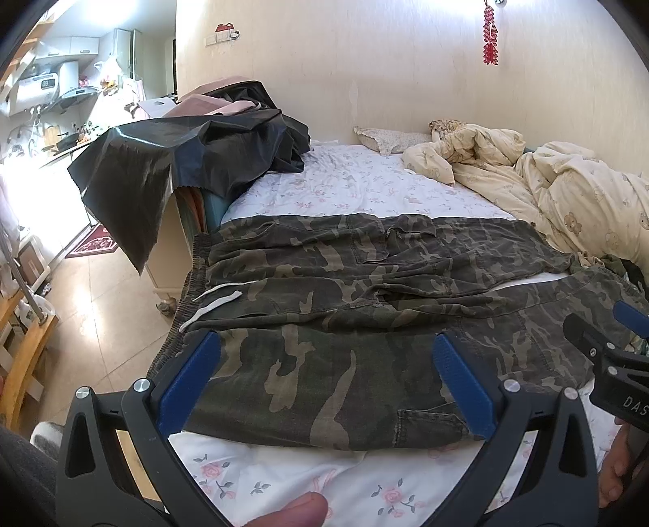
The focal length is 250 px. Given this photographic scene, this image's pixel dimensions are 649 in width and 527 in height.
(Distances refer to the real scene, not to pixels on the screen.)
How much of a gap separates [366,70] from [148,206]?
1.475 metres

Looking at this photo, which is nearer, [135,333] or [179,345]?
[179,345]

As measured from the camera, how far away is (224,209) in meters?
0.550

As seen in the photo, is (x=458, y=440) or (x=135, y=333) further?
(x=135, y=333)

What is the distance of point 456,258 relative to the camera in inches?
18.15

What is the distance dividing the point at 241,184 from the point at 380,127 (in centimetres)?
121.4

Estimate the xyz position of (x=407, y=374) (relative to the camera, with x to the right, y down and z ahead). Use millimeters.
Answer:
(100, 138, 269)

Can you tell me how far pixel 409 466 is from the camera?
183 millimetres

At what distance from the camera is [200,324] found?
0.304 meters

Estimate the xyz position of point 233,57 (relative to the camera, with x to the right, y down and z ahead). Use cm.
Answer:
(-56.0, -123.2, 106.9)

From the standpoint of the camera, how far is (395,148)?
1.256m

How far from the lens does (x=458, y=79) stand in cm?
121.8

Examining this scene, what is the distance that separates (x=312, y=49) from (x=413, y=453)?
1.743m

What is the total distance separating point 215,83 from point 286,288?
4.414ft

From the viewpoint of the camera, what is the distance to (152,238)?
0.458m

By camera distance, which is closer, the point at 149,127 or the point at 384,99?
the point at 149,127

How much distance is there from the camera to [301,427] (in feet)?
0.677

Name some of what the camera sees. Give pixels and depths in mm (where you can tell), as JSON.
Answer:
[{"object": "beige tiled floor", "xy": [106, 295]}, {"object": "small floral pillow", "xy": [385, 137], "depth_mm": 1300}, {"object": "red hanging ornament", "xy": [490, 36]}, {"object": "white rose-printed sheet", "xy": [357, 190], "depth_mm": 790}, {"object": "white water heater", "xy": [41, 87]}]
